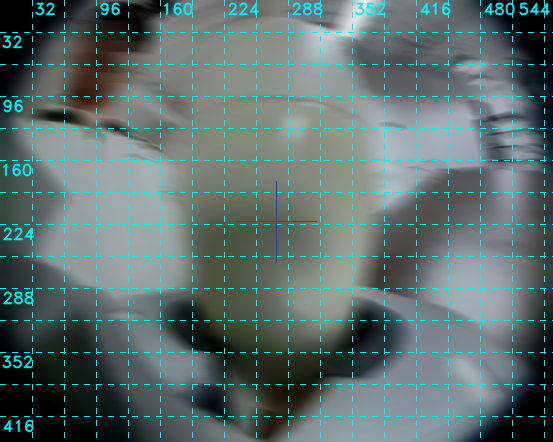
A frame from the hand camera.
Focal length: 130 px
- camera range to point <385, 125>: 1.48 meters.
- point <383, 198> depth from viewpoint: 1.44 meters.
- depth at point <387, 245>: 0.35 meters.
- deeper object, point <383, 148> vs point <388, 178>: Point <383, 148>.
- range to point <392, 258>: 0.30 meters.
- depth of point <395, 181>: 1.33 meters.
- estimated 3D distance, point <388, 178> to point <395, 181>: 0.12 meters.
